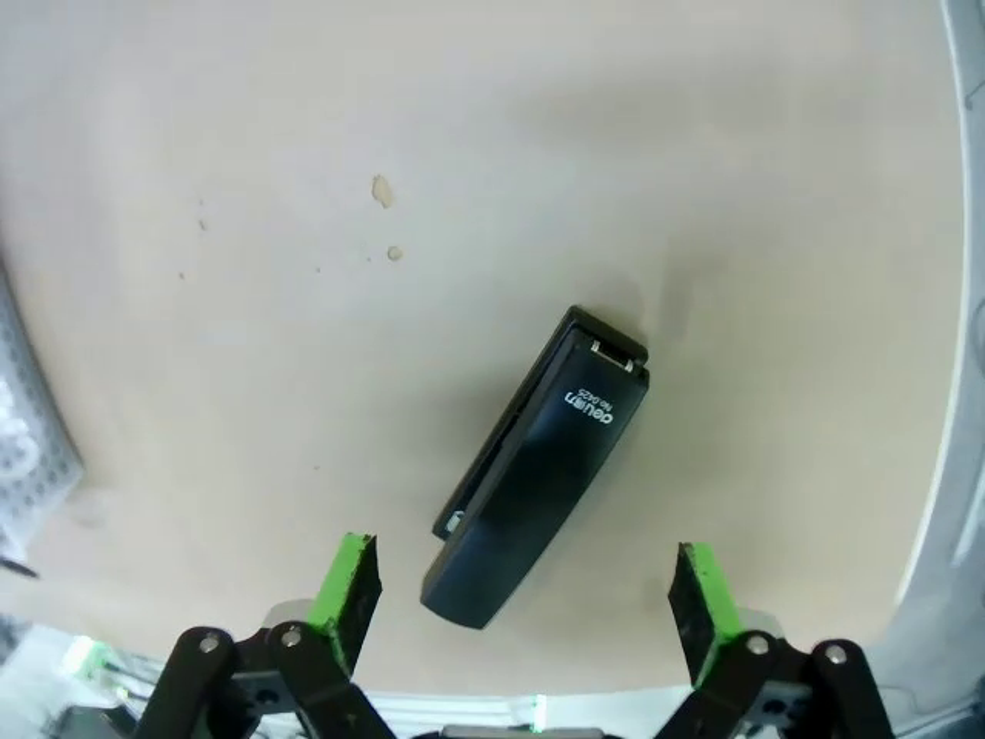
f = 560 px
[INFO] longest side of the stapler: 12.1 cm
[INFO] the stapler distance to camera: 17.2 cm
